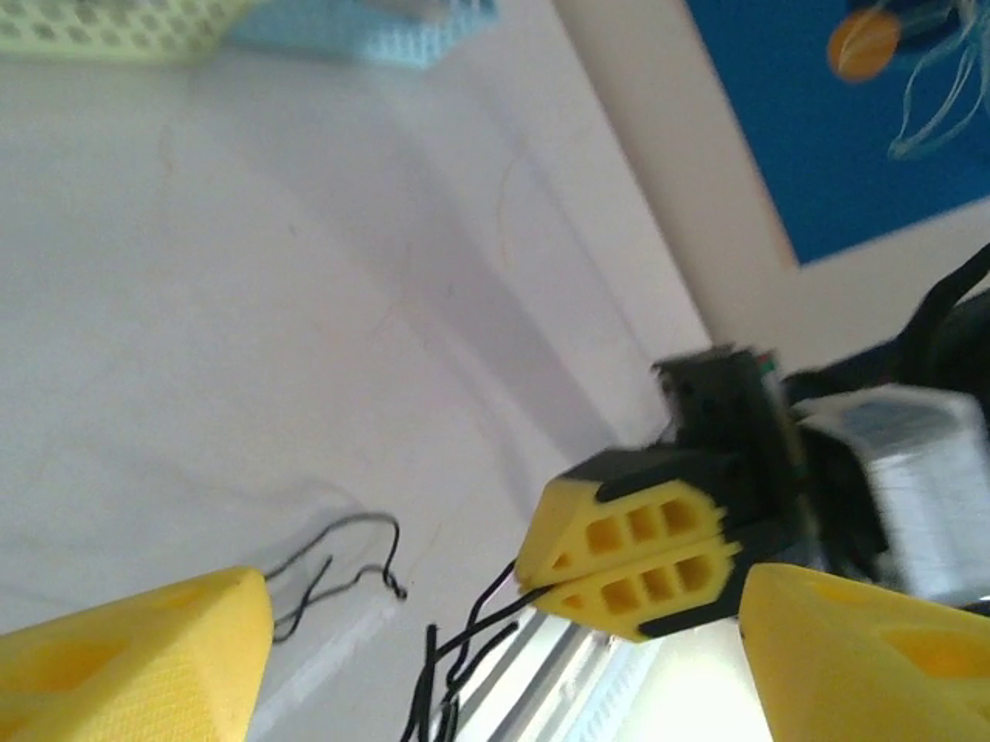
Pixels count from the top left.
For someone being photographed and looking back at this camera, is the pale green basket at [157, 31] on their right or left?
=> right
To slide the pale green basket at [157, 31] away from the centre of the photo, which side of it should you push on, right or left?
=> right
